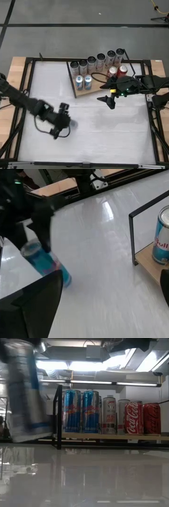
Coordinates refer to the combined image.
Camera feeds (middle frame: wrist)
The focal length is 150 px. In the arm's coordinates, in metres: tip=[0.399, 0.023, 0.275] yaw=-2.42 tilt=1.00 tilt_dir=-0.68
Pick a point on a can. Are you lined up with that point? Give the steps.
Can: pixel (44, 265)
Where the gripper would land if it went straight down: (133, 333)
Gap right in the image ~ -0.160 m
Gap up in the image ~ 0.114 m
Image right, in the arm's axes = (cos(yaw), sin(yaw)) = (cos(-2.42), sin(-2.42)) = (-0.751, -0.661)
Image up, in the arm's axes = (-sin(yaw), cos(yaw)) = (0.661, -0.751)
Move = gap right * image right + gap up * image up = -0.160 * (-0.751, -0.661) + 0.114 * (0.661, -0.751) = (0.196, 0.020) m
Target = tip + move = (0.399, 0.023) + (0.196, 0.020) = (0.595, 0.043) m
Length of the move = sqrt(0.196**2 + 0.020**2) = 0.197 m
Lined up (within 0.02 m)? 0.197 >= 0.02, so no
